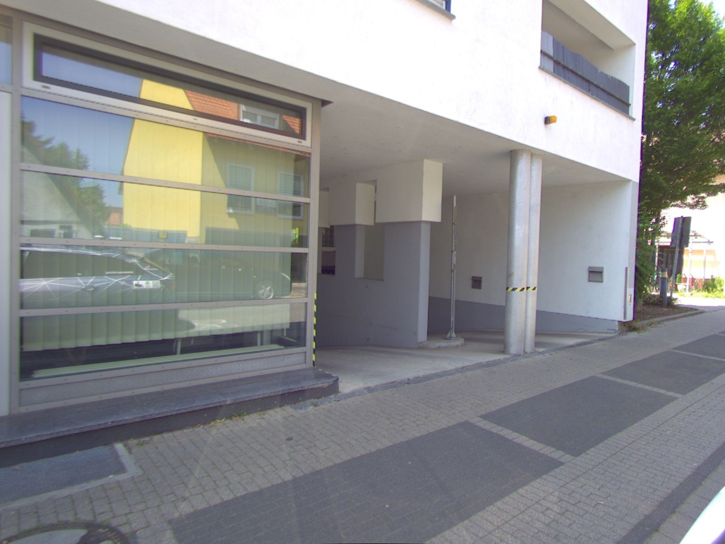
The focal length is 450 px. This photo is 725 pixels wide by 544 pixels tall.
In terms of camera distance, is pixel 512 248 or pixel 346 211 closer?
pixel 512 248

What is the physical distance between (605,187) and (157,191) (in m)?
8.58

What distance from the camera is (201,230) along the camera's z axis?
4440 millimetres

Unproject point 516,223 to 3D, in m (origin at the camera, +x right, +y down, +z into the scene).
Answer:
(2.31, -0.70, 6.69)

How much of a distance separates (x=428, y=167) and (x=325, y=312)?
4.17 meters

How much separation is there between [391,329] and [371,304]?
2.42ft

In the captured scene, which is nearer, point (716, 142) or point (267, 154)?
point (267, 154)

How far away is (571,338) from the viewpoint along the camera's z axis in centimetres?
819

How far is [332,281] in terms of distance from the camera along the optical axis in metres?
10.0

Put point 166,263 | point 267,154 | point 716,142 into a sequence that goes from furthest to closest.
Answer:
point 716,142 → point 267,154 → point 166,263

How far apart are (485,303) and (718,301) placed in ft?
34.3

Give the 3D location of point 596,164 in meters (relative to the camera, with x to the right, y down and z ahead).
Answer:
(4.07, -1.80, 7.70)

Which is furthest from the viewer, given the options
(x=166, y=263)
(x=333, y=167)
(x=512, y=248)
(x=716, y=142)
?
(x=716, y=142)

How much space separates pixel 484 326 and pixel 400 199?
4.95 m

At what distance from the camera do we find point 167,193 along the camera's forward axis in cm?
416

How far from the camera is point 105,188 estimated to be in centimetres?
383

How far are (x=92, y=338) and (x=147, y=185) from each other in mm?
1357

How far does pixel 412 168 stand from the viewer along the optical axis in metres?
7.87

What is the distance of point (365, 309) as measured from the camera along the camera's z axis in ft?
29.9

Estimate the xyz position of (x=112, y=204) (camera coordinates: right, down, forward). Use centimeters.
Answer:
(-211, -55, 386)

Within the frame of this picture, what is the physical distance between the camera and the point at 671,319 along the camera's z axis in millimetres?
10427

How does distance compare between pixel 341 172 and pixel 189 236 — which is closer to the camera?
pixel 189 236

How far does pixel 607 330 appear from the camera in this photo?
911 cm
